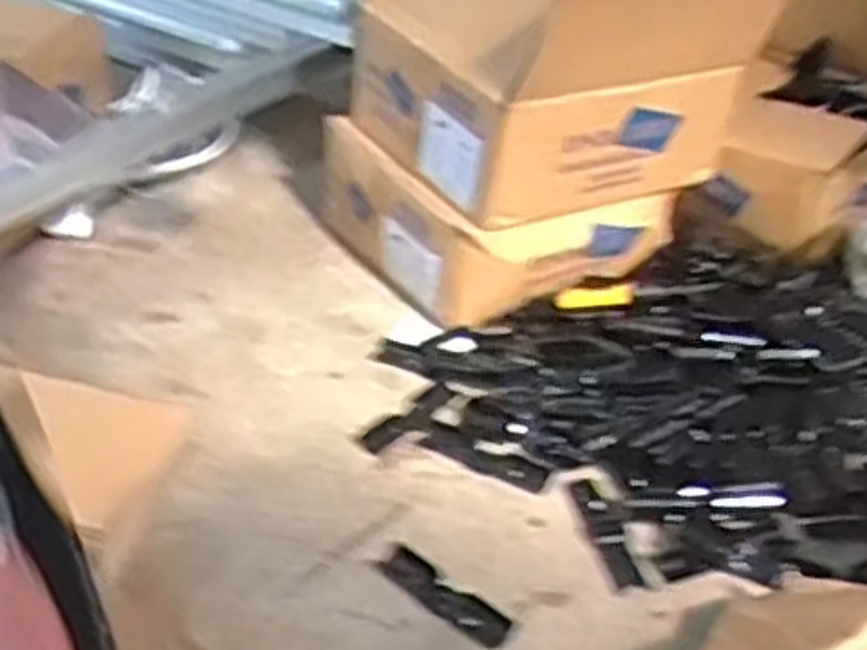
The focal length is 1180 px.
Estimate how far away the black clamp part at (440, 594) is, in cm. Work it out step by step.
Edges: (385, 556), (506, 641)
Physical span ≈ 11.9 cm
Span in pixels = √((506 − 385)² + (641 − 556)²) = 148 px
Depth = focal length × physical span / span in pixels = 1180 × 11.9 / 148 = 94.9 cm
